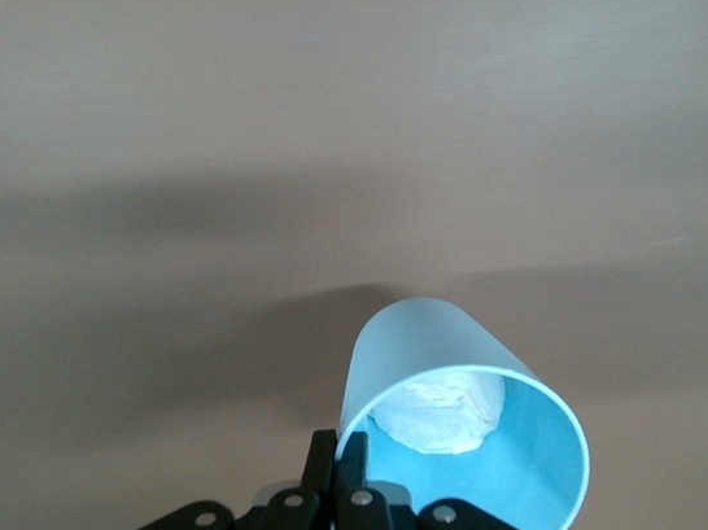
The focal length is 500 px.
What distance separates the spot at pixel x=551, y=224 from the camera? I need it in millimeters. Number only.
254
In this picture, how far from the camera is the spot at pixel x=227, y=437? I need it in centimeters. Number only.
29.6
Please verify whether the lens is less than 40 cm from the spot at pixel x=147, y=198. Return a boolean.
True
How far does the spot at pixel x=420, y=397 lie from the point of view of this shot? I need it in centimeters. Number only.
21.0
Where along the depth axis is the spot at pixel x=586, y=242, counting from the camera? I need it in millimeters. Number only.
255
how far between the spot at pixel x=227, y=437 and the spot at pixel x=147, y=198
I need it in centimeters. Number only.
14.4
